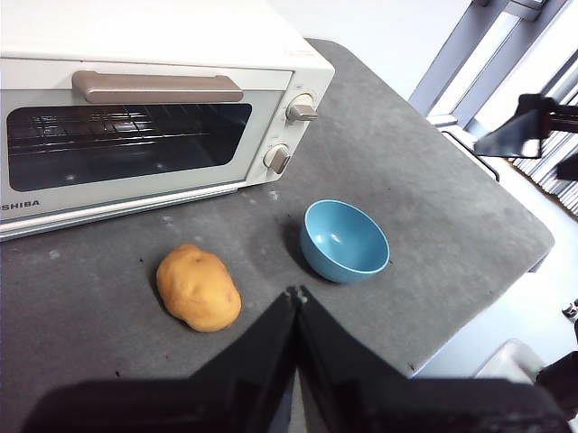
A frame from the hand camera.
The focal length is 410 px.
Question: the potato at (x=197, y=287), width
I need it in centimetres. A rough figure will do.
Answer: Approx. 7 centimetres

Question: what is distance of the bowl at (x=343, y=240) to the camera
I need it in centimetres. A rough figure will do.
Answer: Approx. 57 centimetres

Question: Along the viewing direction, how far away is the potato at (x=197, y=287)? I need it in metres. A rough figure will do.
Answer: Approx. 0.38 metres

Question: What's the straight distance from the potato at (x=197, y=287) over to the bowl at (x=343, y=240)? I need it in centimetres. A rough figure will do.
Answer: Approx. 25 centimetres

